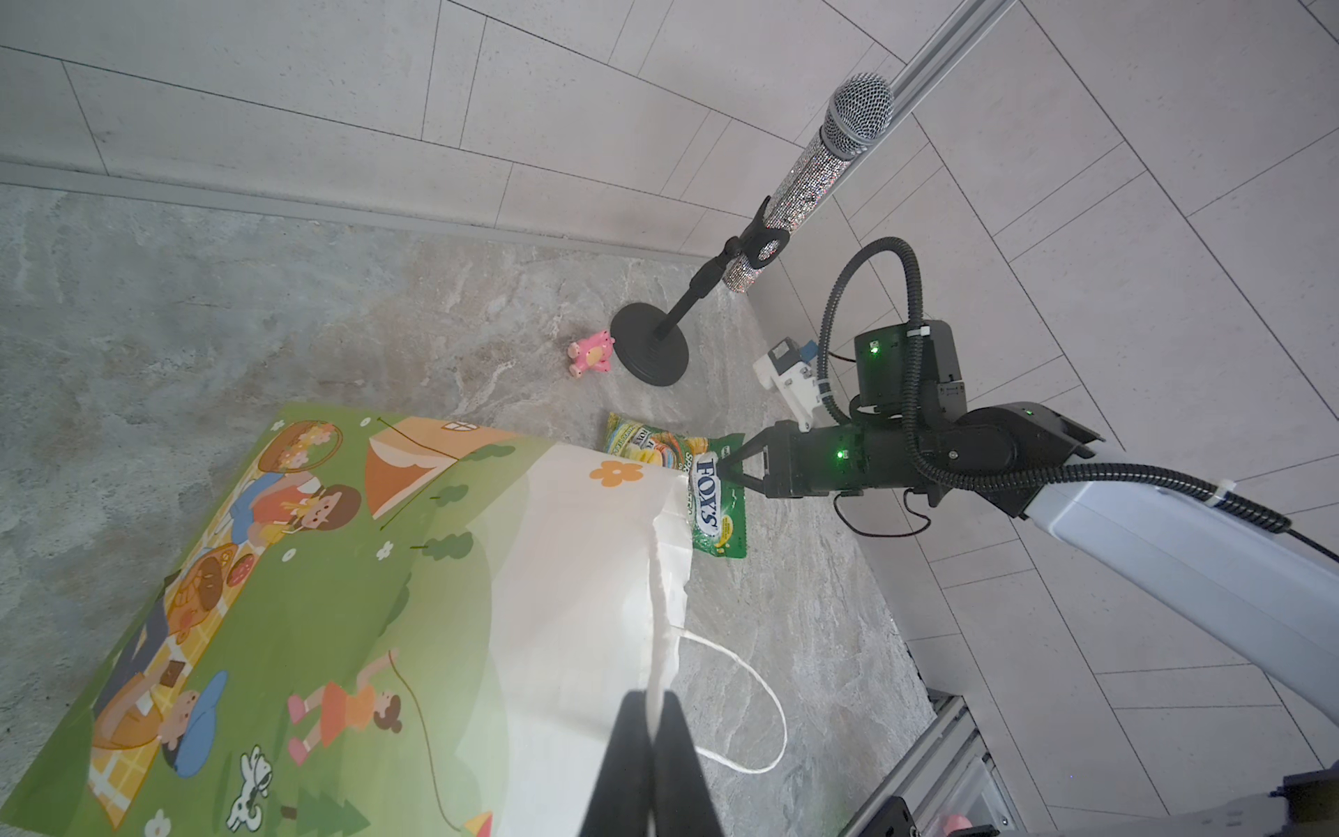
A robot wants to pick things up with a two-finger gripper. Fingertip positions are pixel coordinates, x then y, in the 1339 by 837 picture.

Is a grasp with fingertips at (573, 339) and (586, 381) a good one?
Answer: Yes

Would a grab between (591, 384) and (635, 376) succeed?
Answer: No

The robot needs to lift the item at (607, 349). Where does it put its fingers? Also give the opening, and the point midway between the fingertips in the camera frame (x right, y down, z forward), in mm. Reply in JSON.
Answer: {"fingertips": [[580, 329], [603, 389]], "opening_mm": 78, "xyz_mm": [-67, -96, 553]}

